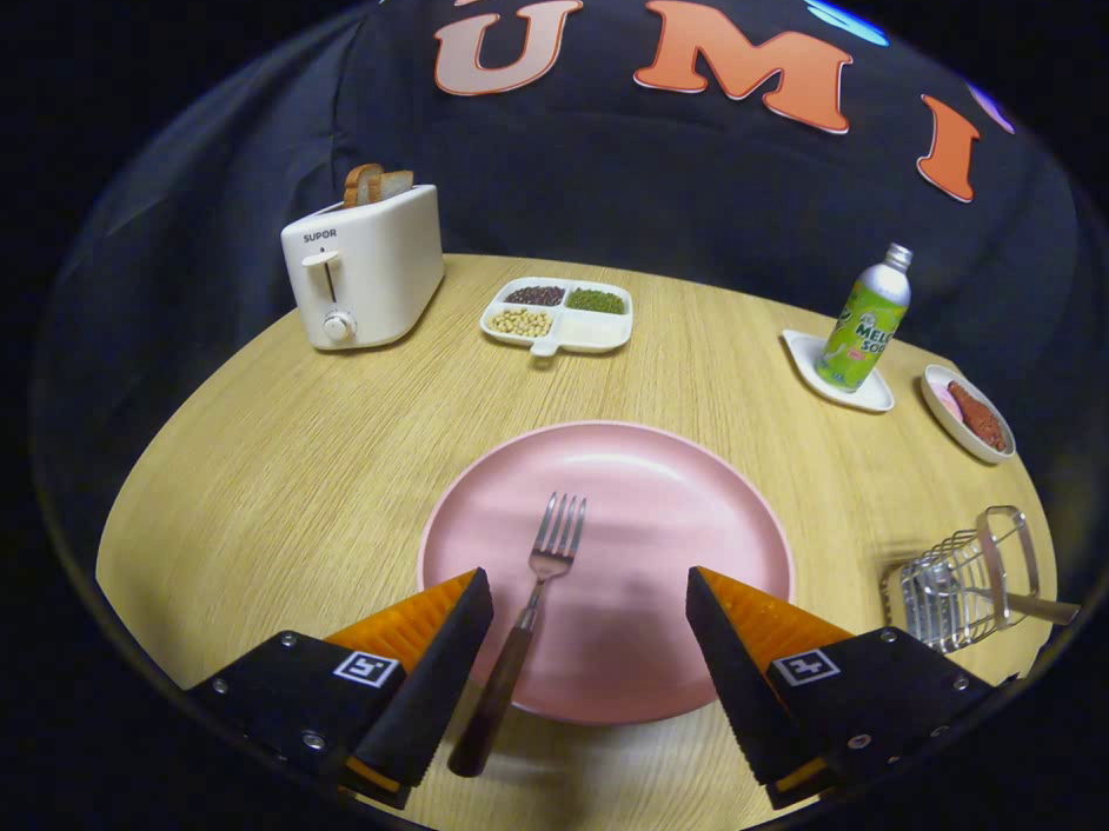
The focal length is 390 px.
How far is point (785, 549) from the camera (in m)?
0.19
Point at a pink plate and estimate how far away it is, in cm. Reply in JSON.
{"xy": [653, 513], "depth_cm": 23.0}
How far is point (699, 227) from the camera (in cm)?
52.6
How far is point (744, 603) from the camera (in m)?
0.11
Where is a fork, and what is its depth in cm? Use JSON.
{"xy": [524, 619], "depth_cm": 15.7}
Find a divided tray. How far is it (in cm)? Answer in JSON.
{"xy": [601, 330], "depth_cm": 37.6}
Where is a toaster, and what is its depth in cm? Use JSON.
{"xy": [366, 271], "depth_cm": 25.4}
